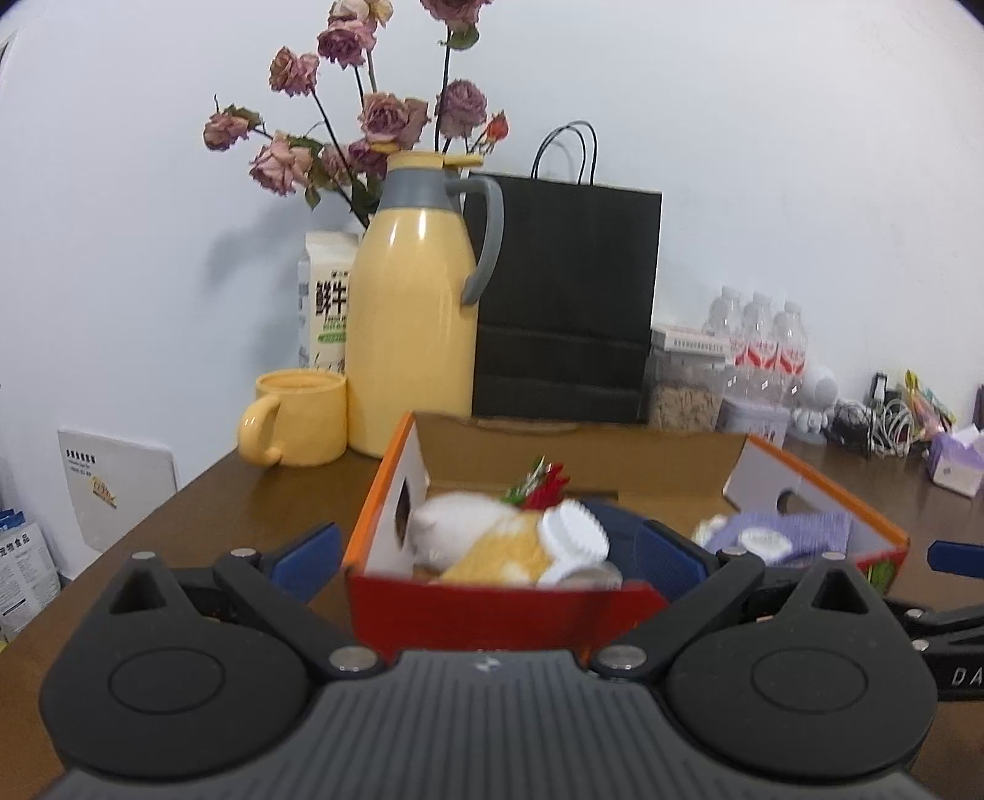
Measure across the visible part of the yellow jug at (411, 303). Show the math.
Real size ≈ 13.1 cm
Edge pixels: (348, 293), (477, 315)
Apparent size = √((477 − 348)² + (315 − 293)²) = 131 px
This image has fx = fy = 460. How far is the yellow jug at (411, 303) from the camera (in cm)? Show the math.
Depth = focal length × real size ÷ apparent size = 460 × 13.1 ÷ 131 = 46.0 cm
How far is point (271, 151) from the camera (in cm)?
39.7
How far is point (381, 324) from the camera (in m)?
0.43
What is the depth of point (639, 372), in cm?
57.6
